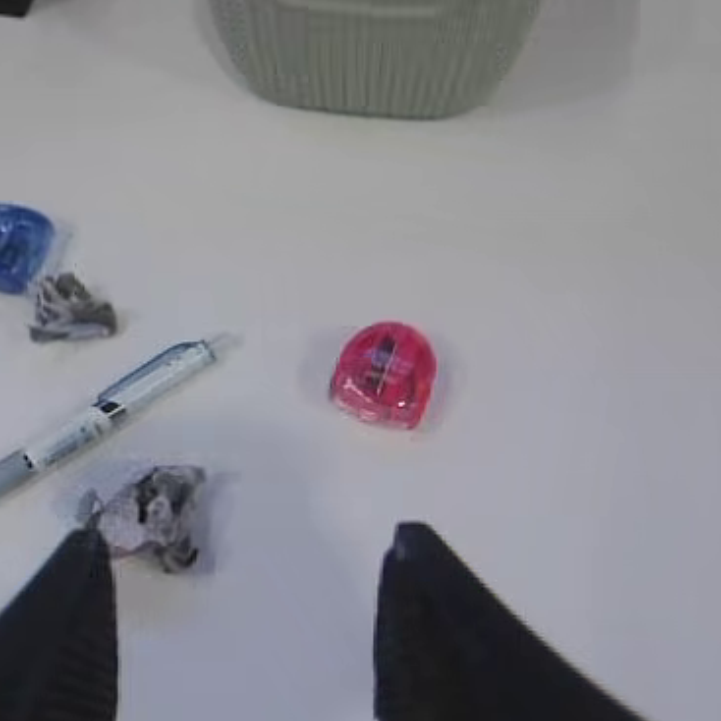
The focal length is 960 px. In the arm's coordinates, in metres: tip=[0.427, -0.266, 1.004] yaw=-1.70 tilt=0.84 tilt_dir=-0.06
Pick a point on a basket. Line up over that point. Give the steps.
Basket: pixel (374, 6)
Going straight down, the gripper lands at: (278, 696)
Gap right in the picture ≈ 0.044 m
Gap up in the picture ≈ 0.250 m
Picture right, in the arm's axes = (cos(yaw), sin(yaw)) = (cos(-1.70), sin(-1.70)) = (-0.129, -0.992)
Picture up, in the arm's axes = (-sin(yaw), cos(yaw)) = (0.992, -0.129)
Move = gap right * picture right + gap up * picture up = 0.044 * (-0.129, -0.992) + 0.250 * (0.992, -0.129) = (0.242, -0.076) m
Target = tip + move = (0.427, -0.266) + (0.242, -0.076) = (0.669, -0.342) m
Distance to move = sqrt(0.242^2 + (-0.076)^2) = 0.254 m
Already lined up (within 0.02 m)? 0.254 >= 0.02, so no
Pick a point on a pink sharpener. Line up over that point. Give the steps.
Pink sharpener: pixel (384, 376)
Going straight down, the gripper lands at: (278, 696)
Gap right in the picture ≈ 0.043 m
Gap up in the picture ≈ 0.112 m
Picture right, in the arm's axes = (cos(yaw), sin(yaw)) = (cos(-1.70), sin(-1.70)) = (-0.129, -0.992)
Picture up, in the arm's axes = (-sin(yaw), cos(yaw)) = (0.992, -0.129)
Move = gap right * picture right + gap up * picture up = 0.043 * (-0.129, -0.992) + 0.112 * (0.992, -0.129) = (0.106, -0.057) m
Target = tip + move = (0.427, -0.266) + (0.106, -0.057) = (0.533, -0.323) m
Distance to move = sqrt(0.106^2 + (-0.057)^2) = 0.120 m
Already lined up (within 0.02 m)? 0.120 >= 0.02, so no
